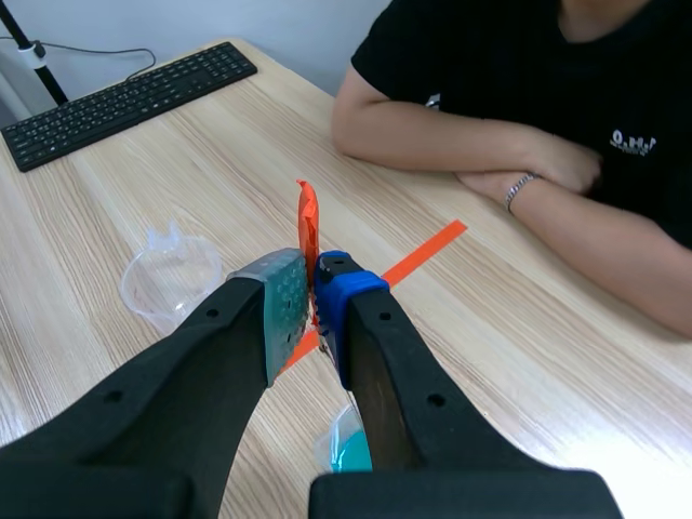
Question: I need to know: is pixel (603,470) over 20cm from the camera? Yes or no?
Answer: yes

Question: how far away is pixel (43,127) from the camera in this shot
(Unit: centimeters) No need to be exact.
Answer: Somewhere near 68cm.

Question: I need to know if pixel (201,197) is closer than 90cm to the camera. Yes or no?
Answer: yes

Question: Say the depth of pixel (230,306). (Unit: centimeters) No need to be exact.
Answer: Around 9cm.

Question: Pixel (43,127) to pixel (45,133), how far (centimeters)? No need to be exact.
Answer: Looks like 2cm.

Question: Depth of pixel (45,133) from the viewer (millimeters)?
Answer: Somewhere near 672mm.

